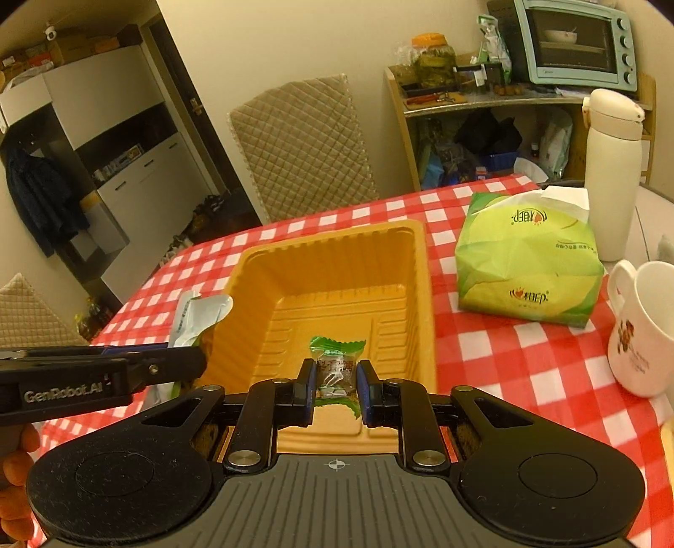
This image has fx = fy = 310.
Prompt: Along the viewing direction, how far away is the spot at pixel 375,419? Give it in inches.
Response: Depth: 3.5 inches.

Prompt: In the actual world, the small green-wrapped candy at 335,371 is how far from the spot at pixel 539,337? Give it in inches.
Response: It's about 8.2 inches.

